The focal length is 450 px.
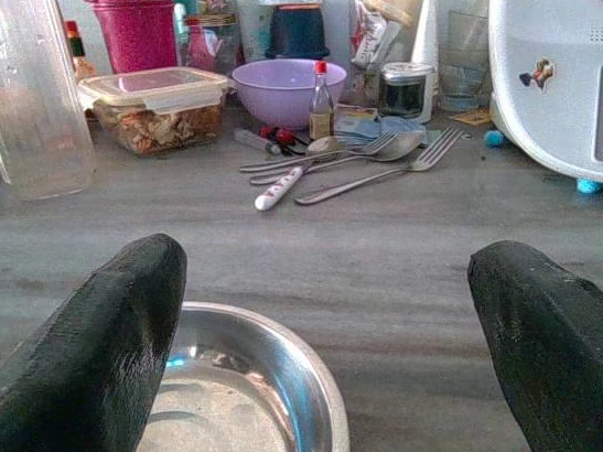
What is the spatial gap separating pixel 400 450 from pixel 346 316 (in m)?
0.081

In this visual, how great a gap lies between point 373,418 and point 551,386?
13.0 cm

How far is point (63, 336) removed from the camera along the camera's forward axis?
60 millimetres

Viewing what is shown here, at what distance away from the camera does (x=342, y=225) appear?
33.6 cm

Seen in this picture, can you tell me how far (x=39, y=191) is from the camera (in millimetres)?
389

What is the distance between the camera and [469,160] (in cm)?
44.5

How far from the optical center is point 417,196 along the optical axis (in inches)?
14.87

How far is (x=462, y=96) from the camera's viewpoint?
0.602 meters

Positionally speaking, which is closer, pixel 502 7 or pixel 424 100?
pixel 502 7

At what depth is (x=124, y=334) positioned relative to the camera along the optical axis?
0.066 m

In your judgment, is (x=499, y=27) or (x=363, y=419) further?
(x=499, y=27)

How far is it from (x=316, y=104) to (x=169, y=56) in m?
0.247

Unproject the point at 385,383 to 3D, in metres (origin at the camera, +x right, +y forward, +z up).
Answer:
(0.038, 0.204, -0.072)

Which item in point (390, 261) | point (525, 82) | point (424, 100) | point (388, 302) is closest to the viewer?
point (388, 302)

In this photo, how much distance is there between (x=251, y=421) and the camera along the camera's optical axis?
0.185m

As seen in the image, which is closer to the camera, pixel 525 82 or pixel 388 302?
pixel 388 302

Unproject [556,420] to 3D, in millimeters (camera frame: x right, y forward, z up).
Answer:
(40, 70, -30)

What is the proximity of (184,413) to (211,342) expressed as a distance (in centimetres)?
4.0

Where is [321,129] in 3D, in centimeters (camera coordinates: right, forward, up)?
(2.1, 47.9, 10.3)

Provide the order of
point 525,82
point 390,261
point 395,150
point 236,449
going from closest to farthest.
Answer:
point 236,449
point 390,261
point 525,82
point 395,150

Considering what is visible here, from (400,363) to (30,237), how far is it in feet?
0.930

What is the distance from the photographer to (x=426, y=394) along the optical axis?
198 mm

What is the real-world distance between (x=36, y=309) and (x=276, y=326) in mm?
151
